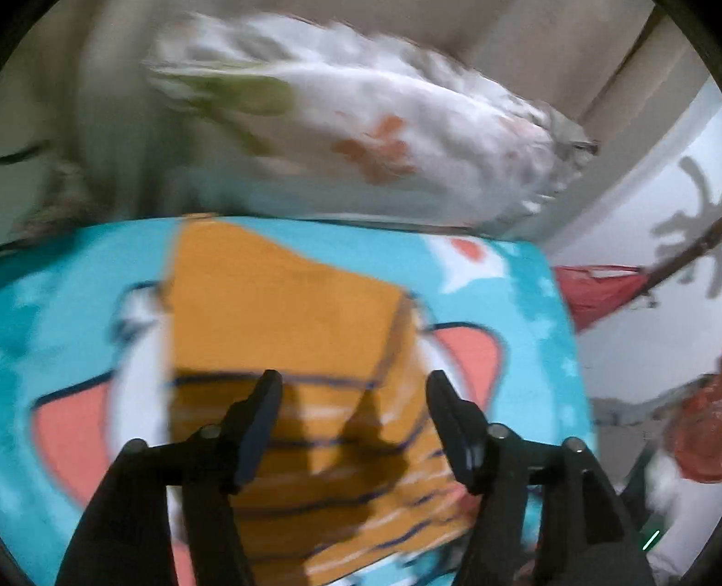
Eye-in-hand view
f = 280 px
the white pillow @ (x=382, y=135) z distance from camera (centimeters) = 20.2
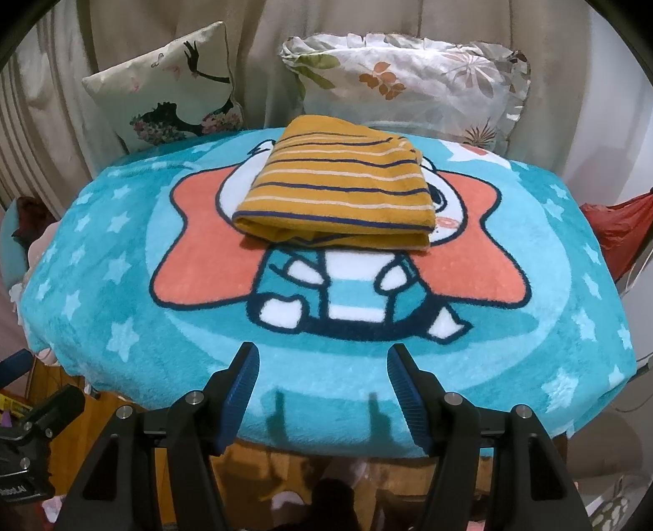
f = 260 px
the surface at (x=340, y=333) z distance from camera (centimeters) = 21.3
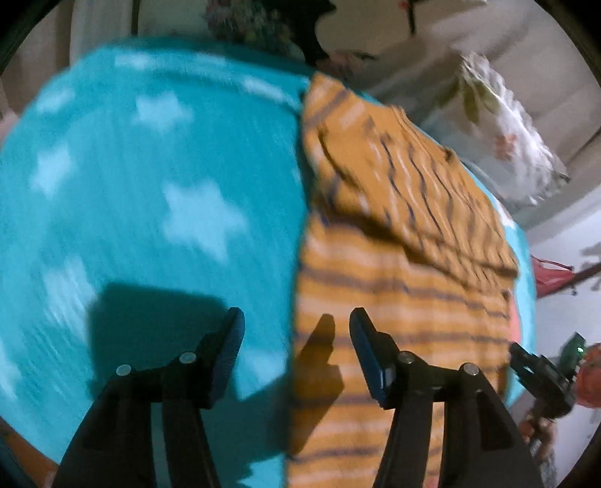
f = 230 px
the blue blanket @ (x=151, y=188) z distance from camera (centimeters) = 13.4
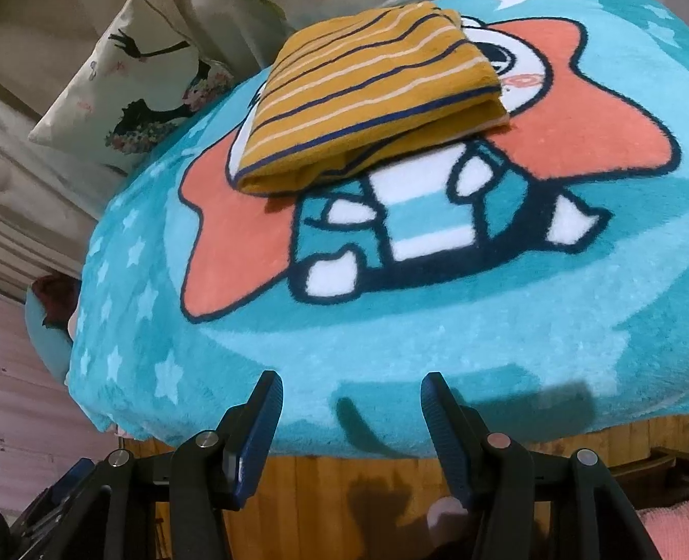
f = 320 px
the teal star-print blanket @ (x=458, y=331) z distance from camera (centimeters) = 15.3
